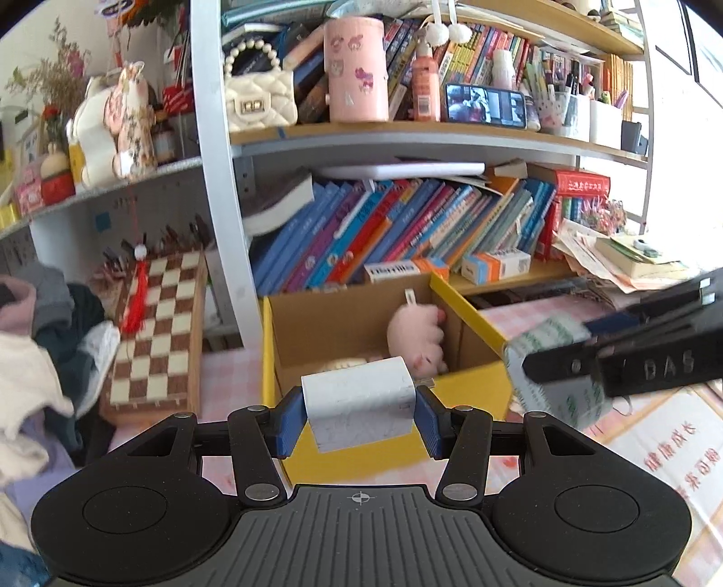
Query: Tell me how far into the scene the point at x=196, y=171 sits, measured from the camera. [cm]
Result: 64.0 centimeters
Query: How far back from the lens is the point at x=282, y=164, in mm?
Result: 668 millimeters
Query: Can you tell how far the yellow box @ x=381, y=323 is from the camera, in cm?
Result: 48.6 centimeters
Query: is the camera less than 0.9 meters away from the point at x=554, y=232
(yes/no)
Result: yes
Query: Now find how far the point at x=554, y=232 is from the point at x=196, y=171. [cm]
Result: 80.2 centimeters
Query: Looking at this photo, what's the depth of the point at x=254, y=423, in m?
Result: 0.091 meters
